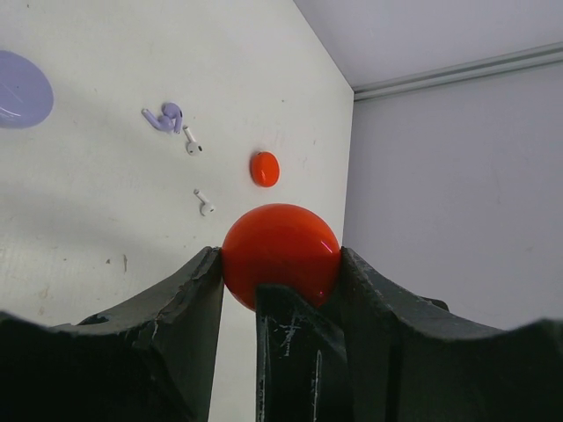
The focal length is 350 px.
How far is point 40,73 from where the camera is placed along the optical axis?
23.8cm

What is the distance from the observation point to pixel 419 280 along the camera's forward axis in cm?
67.1

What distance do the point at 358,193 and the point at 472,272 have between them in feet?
0.915

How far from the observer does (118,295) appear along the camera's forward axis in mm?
302

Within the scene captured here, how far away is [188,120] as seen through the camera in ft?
1.232

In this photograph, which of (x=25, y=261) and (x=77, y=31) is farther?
(x=77, y=31)

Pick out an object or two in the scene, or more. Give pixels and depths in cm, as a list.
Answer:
- small red disc [264, 168]: 46.2 cm
- lilac disc [19, 88]: 22.7 cm

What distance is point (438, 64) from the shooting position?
712mm

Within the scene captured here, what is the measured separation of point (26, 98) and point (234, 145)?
23.7 cm

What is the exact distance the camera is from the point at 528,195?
61.1 cm

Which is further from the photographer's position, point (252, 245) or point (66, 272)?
point (66, 272)

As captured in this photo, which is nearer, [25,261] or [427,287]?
[25,261]

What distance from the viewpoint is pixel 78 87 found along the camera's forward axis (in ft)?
0.906

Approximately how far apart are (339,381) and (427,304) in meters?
0.073

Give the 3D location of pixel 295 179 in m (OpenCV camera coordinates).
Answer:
(0.021, -0.057, 0.565)

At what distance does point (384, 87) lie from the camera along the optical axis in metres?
0.791

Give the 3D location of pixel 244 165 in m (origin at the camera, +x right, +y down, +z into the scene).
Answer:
(-0.049, -0.064, 0.456)

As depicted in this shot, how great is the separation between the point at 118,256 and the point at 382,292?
0.272m
